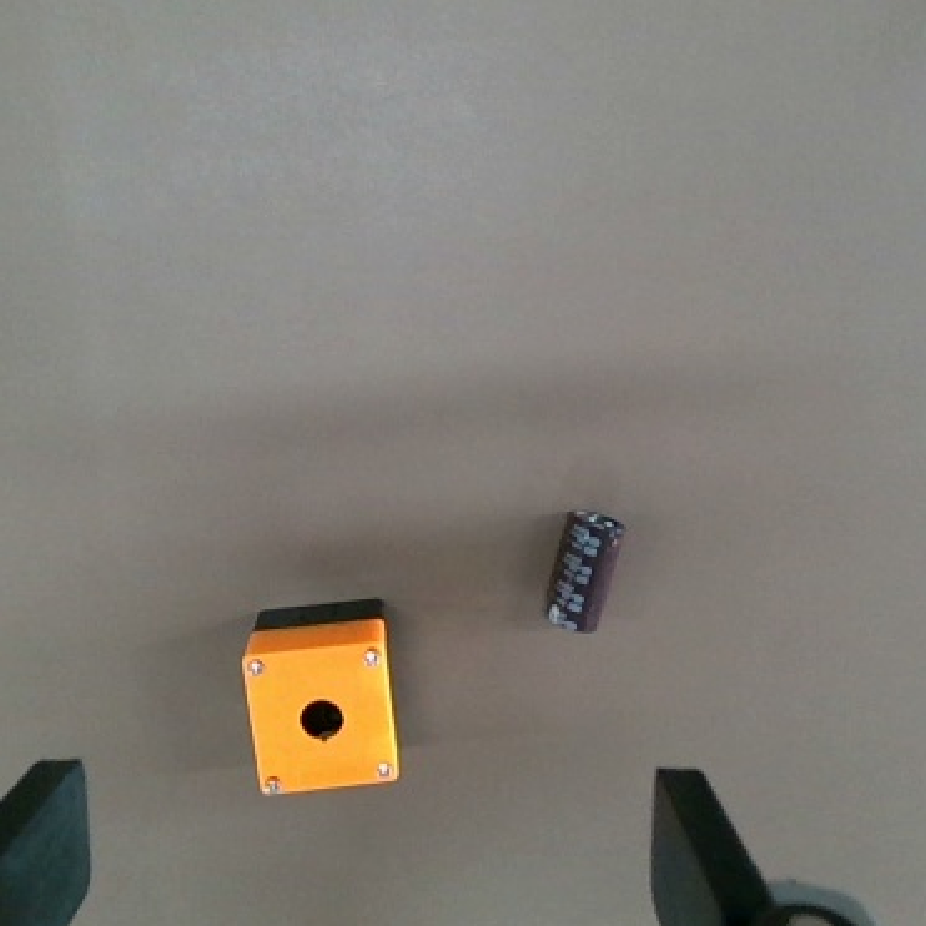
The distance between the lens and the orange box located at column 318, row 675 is 488 millimetres.
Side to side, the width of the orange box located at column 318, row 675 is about 72 millimetres.
